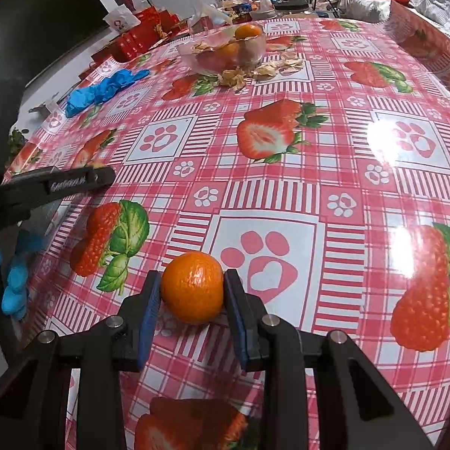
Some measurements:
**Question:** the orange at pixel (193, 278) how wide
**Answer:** 2.9 centimetres.

